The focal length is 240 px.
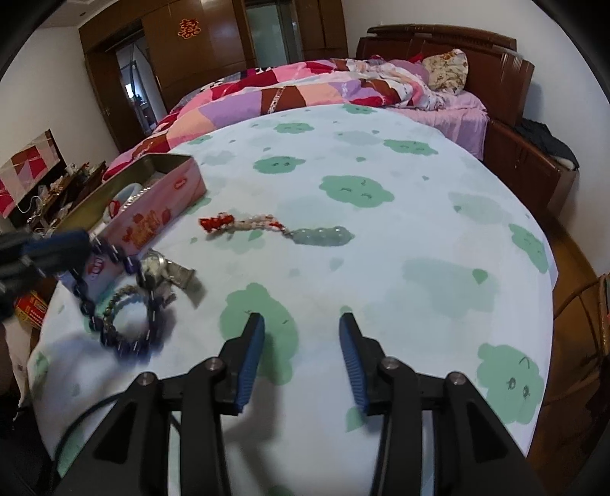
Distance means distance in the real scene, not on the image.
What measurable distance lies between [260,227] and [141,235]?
128 mm

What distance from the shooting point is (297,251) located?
171 mm

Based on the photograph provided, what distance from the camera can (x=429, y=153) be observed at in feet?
0.75

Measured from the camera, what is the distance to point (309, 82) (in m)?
0.85

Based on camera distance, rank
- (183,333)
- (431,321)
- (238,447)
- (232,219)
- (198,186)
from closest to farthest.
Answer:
(238,447) → (431,321) → (183,333) → (232,219) → (198,186)

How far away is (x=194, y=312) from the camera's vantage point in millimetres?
149

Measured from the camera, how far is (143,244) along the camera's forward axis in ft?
0.67

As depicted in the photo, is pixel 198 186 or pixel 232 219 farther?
pixel 198 186

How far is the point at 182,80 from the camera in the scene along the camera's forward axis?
6.983 feet

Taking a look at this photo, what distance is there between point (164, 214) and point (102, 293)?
108 mm

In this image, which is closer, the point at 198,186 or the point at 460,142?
the point at 198,186

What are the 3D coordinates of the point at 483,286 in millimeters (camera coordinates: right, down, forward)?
(122, 17, 116)

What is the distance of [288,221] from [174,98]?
343.8 centimetres

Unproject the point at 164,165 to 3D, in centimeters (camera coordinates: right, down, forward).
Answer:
(-19.4, -13.9, 28.1)

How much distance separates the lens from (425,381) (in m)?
0.07

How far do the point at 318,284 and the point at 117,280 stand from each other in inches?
7.74

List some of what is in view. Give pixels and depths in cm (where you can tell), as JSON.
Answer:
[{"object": "patchwork quilt", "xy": [290, 88], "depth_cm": 79.8}, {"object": "wristwatch", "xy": [164, 271], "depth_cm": 16.9}, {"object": "dark bead bracelet", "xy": [126, 305]}, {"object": "red-knotted cord", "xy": [261, 224]}]

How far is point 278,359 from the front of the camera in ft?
0.39
